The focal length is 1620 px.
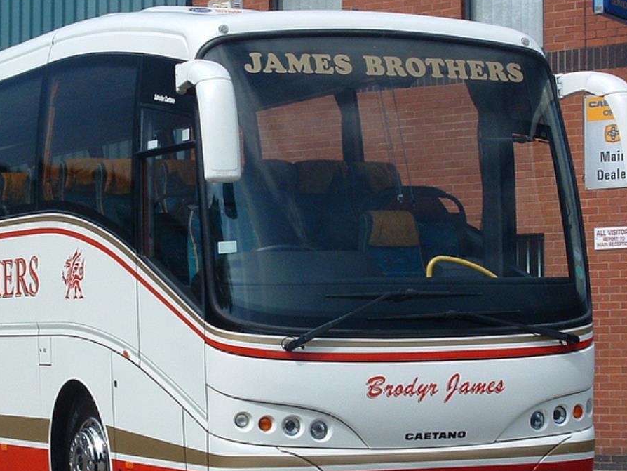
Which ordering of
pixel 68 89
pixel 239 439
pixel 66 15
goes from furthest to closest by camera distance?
pixel 66 15, pixel 68 89, pixel 239 439

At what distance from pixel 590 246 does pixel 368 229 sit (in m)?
8.63

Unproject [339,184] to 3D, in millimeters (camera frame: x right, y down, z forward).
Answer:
(153, -300, 9513)

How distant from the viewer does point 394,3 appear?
62.6ft

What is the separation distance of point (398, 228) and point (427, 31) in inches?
56.0

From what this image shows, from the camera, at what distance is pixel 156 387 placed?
987 cm

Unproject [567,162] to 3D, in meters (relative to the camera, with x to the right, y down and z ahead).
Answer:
(1.62, -0.46, 10.43)

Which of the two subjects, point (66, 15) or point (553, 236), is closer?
point (553, 236)

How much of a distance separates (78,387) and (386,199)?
111 inches

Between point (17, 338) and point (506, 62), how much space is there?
4182 mm

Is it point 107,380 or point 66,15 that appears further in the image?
point 66,15

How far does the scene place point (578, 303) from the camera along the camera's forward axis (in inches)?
395

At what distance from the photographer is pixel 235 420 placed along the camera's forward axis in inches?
360

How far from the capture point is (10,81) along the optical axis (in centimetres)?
1232

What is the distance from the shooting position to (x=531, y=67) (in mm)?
10501

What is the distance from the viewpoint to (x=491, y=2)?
18773 mm

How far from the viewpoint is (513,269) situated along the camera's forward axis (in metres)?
9.88

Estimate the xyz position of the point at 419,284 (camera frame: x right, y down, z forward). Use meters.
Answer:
(0.61, 0.29, 9.49)

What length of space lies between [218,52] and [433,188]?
1522 mm

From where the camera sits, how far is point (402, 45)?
1016 centimetres

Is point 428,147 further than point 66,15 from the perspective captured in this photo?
No

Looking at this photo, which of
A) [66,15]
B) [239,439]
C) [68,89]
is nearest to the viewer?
[239,439]

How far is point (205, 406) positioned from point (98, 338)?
162 cm
